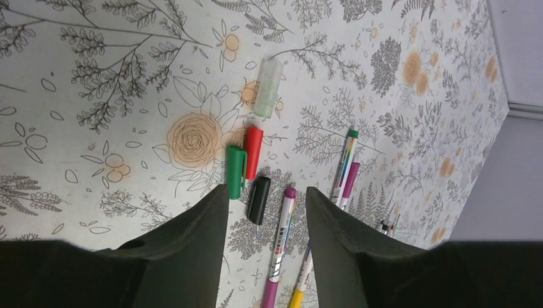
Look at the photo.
### How much space is there between your fingertips and the magenta cap at (355, 165)? Give it in mm.
183 mm.

### Does the extended centerline of the gripper come within 10 mm of the red cap at (255, 134)?
No.

### How far ahead, along the approach direction, is the black cap at (262, 182) from the gripper fingers? Give it in mm.
50 mm.

